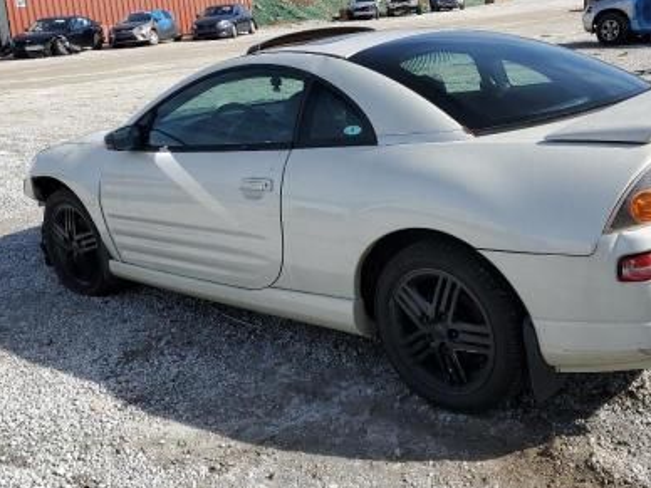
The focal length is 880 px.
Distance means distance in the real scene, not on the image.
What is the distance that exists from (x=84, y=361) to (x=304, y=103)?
5.36 ft

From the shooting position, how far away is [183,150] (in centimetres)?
436

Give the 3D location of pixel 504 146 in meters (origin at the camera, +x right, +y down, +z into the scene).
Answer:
(0.66, -0.36, 3.19)

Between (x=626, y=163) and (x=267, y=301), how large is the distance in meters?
1.75

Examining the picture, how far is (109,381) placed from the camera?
4068 millimetres

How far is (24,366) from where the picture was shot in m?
4.30

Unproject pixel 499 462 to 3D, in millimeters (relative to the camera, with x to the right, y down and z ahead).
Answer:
(620, 778, 3138)

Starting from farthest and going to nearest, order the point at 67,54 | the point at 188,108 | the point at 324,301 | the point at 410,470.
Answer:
the point at 67,54
the point at 188,108
the point at 324,301
the point at 410,470

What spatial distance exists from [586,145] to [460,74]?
0.94 meters

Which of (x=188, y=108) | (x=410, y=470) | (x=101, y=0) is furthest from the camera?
(x=101, y=0)

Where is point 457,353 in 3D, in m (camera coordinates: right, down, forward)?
(0.51, 0.42, 3.40)

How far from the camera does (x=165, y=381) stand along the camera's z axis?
4033 mm

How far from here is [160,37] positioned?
3488 centimetres

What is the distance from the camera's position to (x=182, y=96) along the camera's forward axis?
4514mm

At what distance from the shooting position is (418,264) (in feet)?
11.0

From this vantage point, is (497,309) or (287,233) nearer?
(497,309)

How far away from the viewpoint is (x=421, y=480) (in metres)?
3.08

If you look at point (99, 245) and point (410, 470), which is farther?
point (99, 245)

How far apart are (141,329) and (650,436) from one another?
2.59 m

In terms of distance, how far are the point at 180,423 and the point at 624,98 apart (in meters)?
2.32

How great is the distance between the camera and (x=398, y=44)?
3.94m

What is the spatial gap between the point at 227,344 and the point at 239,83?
1276mm

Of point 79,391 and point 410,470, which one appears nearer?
point 410,470
